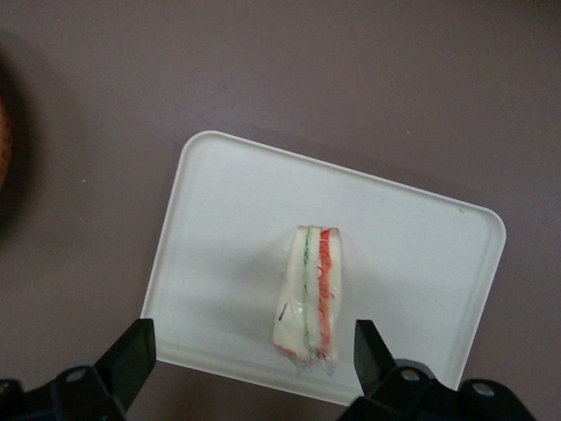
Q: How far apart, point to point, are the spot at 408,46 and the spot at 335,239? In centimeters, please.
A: 23.0 cm
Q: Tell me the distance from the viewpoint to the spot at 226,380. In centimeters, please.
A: 39.9 cm
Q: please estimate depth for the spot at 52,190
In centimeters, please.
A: 37.5 cm
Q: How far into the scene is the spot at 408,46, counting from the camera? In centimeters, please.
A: 37.7 cm
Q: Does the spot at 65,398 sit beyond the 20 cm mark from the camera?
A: nope
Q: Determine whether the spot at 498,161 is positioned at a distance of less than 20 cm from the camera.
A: nope
